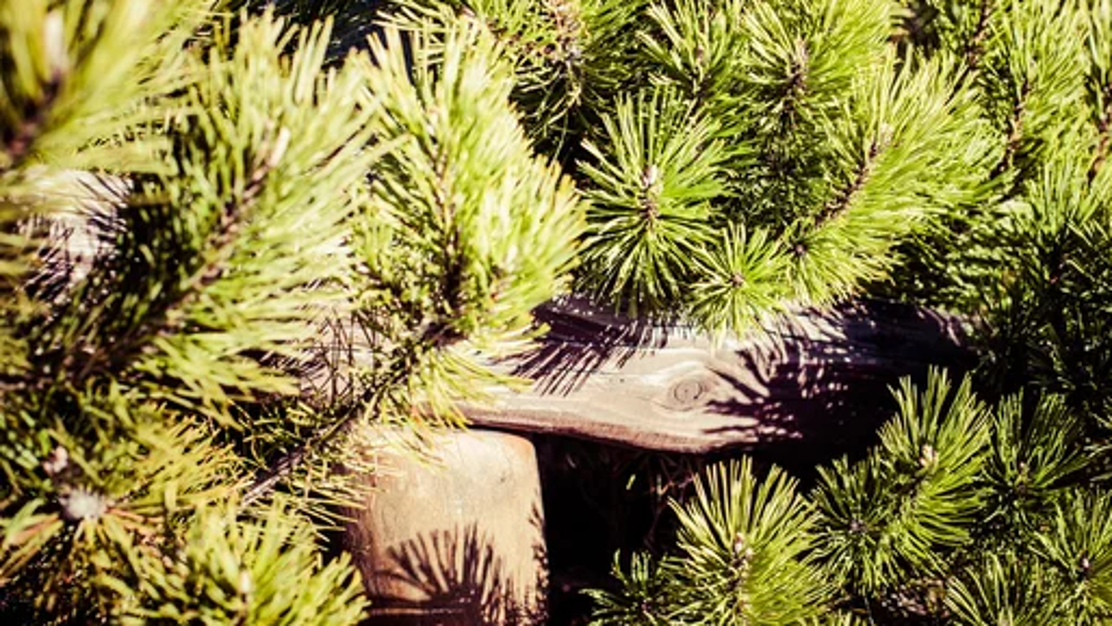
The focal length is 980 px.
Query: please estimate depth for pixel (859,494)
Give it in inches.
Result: Roughly 34.4 inches.
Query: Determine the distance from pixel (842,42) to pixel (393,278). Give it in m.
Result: Best guess: 0.388 meters.
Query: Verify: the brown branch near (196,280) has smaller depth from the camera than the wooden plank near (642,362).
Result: Yes.
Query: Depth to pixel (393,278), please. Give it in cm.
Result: The depth is 67.5 centimeters.
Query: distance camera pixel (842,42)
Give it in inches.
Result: Roughly 30.6 inches from the viewpoint.
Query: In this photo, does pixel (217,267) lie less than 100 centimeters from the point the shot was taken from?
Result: Yes.
